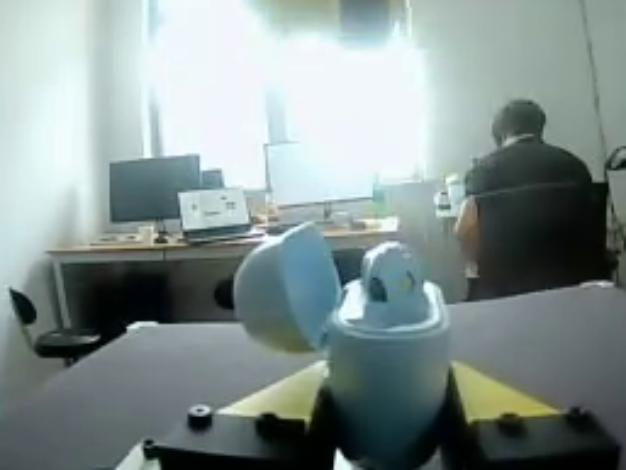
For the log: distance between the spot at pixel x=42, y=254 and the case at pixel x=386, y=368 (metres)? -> approximately 2.65 m
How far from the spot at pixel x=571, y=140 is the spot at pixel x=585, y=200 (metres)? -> approximately 1.38 m
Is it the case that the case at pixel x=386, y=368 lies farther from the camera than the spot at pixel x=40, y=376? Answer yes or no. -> no
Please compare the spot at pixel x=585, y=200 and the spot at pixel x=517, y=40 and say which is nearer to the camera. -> the spot at pixel x=585, y=200
